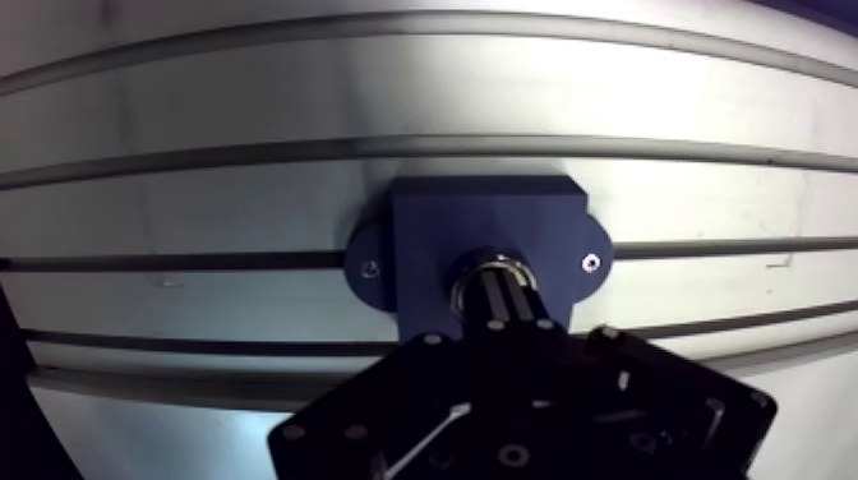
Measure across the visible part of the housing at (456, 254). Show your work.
Real span ~ 11.6 cm
Edge pixels: (345, 263), (611, 242)
Span in the image = sqrt((611 - 345)**2 + (263 - 242)**2) = 267 px
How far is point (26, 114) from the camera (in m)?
0.18
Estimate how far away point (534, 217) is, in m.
0.18
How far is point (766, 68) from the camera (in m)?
0.17
